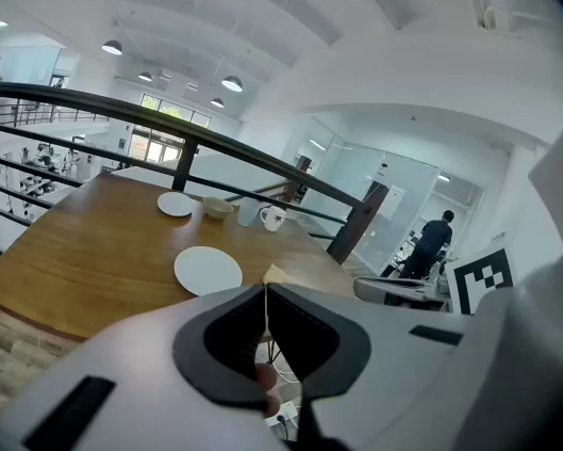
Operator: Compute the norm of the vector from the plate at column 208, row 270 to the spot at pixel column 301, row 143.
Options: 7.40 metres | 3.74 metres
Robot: 3.74 metres
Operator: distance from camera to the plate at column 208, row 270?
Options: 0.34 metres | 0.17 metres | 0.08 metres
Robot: 0.34 metres
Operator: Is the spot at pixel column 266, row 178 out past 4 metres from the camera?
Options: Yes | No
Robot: No
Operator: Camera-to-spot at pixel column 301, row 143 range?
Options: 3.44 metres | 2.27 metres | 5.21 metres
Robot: 3.44 metres
